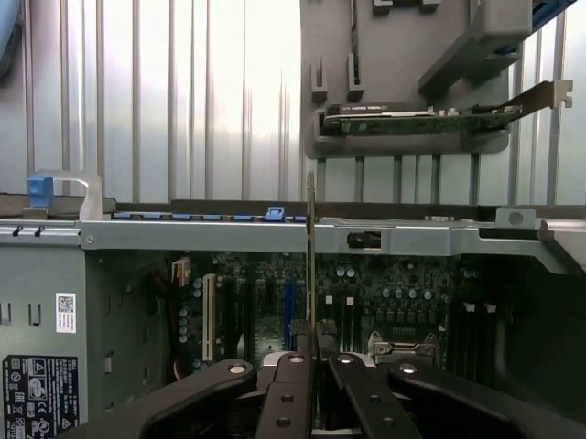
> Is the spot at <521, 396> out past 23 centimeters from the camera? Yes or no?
Yes.
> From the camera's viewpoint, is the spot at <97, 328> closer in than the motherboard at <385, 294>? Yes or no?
Yes.
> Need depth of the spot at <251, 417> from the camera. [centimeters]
9.7 centimeters.
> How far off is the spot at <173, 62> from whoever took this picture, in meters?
0.379 meters.
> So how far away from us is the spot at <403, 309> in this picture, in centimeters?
36.2 centimeters.
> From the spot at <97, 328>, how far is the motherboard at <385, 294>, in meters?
0.251 meters.
